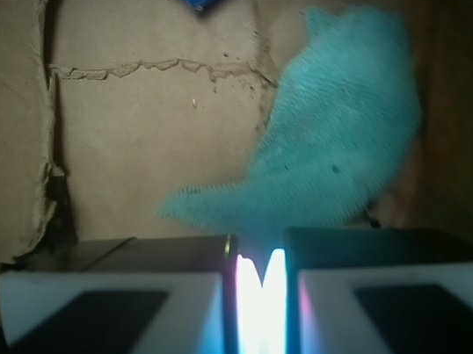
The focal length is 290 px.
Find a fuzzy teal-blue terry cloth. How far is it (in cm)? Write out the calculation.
Position in the image: (345, 119)
Edges: (272, 110), (381, 190)
Span in pixels = √((381 − 272)² + (190 − 110)²) = 135 px
True span ≈ 6.5 cm
Distance = focal length × true span / span in pixels = 290 × 6.5 / 135 = 14.0 cm
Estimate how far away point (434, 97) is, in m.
0.12
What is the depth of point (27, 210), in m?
0.15
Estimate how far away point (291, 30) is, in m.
0.14
